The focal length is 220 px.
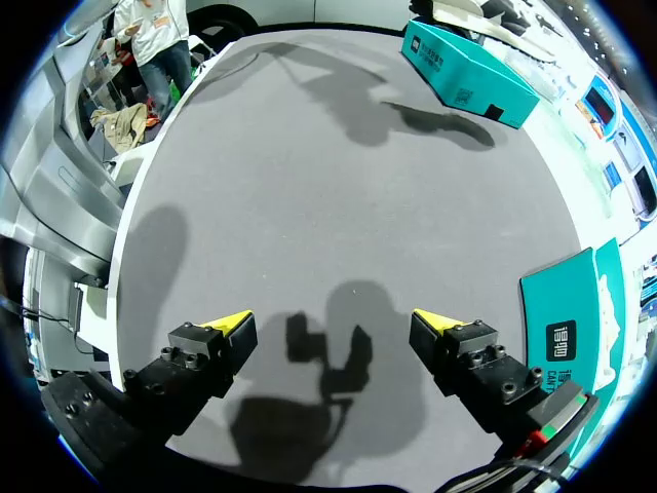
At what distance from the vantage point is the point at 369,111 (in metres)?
0.347

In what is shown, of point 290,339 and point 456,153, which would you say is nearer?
point 290,339

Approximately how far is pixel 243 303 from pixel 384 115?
373 mm

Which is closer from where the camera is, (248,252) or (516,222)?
(248,252)

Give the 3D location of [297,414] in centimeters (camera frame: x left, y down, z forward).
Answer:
(3.8, 18.7, 17.0)

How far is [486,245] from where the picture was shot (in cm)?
25.5

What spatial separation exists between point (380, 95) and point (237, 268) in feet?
1.362

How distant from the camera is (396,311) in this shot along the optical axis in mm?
219

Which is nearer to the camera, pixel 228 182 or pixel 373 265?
pixel 373 265

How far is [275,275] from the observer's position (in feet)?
0.751

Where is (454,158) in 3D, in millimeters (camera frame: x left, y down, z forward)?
(-208, -133, 316)

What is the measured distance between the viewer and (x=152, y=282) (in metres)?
0.212

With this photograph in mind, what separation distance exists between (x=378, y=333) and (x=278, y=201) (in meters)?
0.193

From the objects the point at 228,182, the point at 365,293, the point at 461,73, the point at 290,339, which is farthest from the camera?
the point at 461,73

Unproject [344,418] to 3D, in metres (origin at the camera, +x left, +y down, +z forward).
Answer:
(-0.012, 0.193, 0.170)

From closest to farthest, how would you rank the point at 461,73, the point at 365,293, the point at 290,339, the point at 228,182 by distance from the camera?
the point at 290,339 → the point at 365,293 → the point at 228,182 → the point at 461,73

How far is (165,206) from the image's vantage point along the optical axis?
0.837 feet

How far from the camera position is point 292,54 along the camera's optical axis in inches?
18.08

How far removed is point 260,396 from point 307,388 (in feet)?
0.174

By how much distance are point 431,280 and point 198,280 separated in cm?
27.6

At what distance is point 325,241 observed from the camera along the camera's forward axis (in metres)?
0.247

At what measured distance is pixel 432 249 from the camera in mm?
250

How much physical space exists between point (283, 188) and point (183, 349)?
0.237 meters
